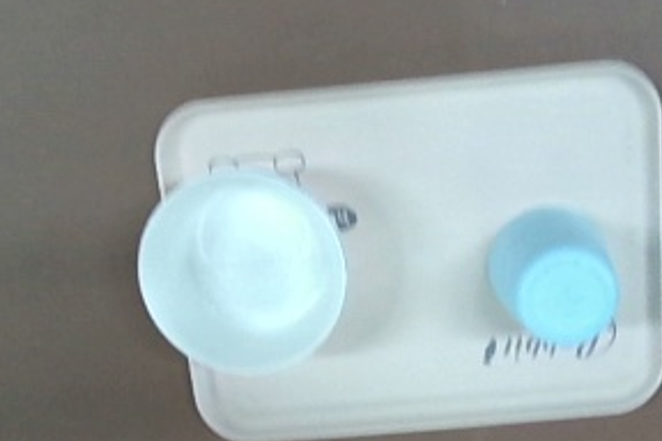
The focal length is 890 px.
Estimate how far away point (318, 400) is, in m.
0.586
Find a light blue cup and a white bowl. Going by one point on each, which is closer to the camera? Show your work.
Light blue cup: pixel (552, 274), depth ≈ 46.9 cm
White bowl: pixel (240, 262), depth ≈ 54.6 cm
Compare the depths: 46.9 < 54.6
Answer: light blue cup
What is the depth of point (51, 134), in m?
0.542
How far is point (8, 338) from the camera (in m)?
0.578
